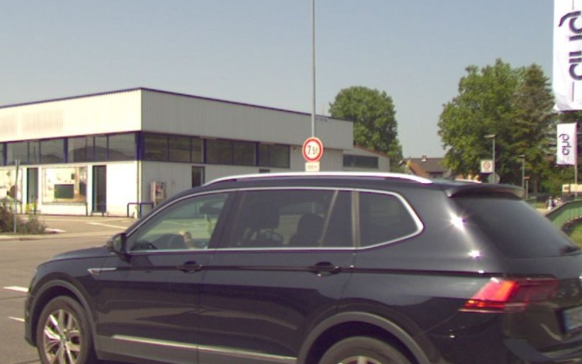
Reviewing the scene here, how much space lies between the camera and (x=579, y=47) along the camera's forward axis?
2224 cm

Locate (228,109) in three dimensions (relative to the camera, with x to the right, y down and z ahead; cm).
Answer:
(-374, -407, 4340)

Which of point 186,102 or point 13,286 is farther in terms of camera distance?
point 186,102

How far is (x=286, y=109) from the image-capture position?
159ft

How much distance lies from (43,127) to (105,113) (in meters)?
5.29

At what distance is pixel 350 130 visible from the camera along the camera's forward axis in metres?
55.2

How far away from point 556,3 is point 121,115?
22524 millimetres

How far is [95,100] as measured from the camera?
1545 inches

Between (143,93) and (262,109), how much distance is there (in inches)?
406

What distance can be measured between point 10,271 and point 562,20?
16.7 m

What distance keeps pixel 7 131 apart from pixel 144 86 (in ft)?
37.9

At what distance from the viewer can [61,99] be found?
134 ft

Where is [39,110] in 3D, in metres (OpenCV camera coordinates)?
(-14.67, -4.02, 42.01)

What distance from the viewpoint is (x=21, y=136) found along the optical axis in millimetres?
42887

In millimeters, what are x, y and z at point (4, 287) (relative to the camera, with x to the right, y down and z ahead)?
(-4740, 1690, 11909)

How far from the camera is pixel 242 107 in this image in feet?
146

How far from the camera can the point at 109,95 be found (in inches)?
1523

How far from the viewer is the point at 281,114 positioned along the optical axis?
47917 mm

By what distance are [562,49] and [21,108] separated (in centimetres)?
3137
